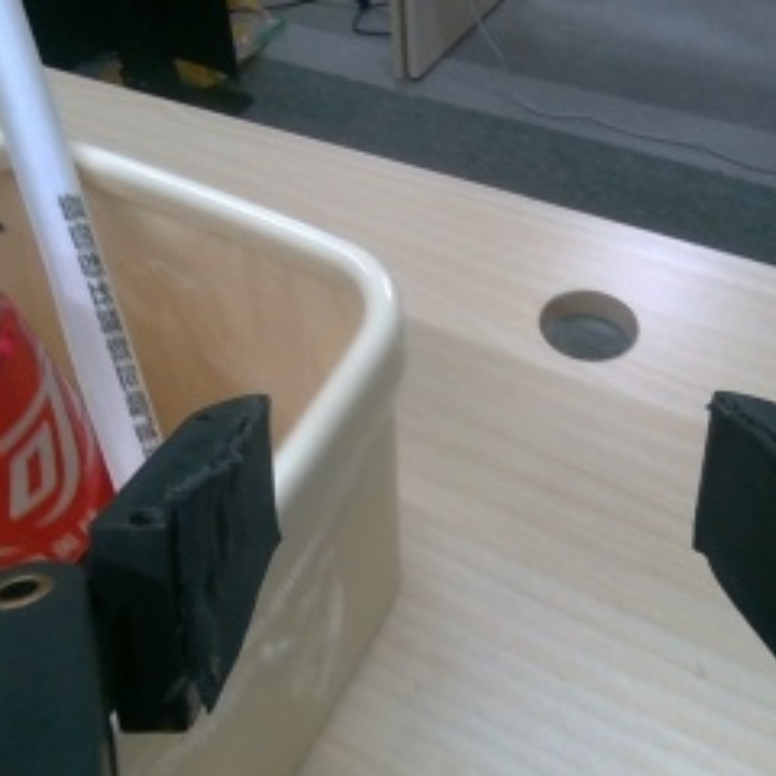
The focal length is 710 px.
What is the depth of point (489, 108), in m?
1.660
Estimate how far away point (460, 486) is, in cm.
30.2
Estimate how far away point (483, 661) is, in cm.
25.7
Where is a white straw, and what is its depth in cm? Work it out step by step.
Pixel: (108, 399)
Opposite edges: (40, 243), (92, 226)
Span in the image = √((92 − 40)² + (243 − 226)²) = 55 px
Actual span ≈ 1.3 cm
Distance from the camera = focal length × actual span ÷ span in the image = 710 × 1.3 ÷ 55 = 16.8 cm
